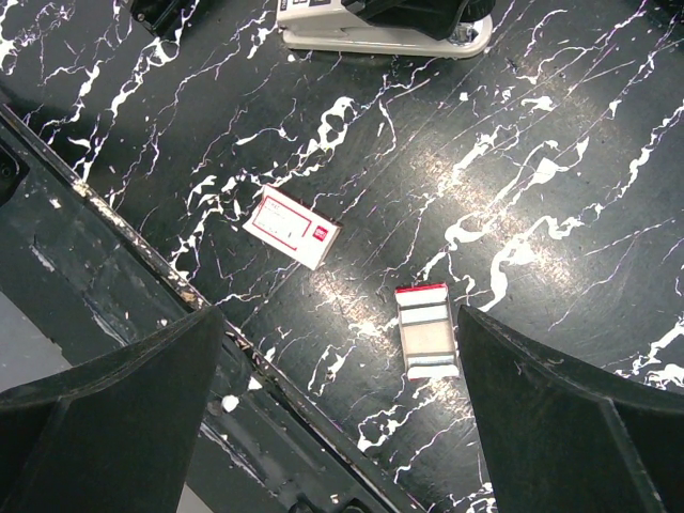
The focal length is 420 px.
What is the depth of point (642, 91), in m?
0.286
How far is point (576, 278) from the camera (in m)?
0.302
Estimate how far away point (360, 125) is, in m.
0.322
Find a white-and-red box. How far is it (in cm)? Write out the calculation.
Location: (292, 226)
Edge pixels: (256, 207), (328, 250)
Apparent size = √((328 − 256)² + (250 − 207)²) = 84 px
Physical size ≈ 6.6 cm
Depth = focal length × physical size ÷ apparent size = 420 × 6.6 ÷ 84 = 33.0 cm
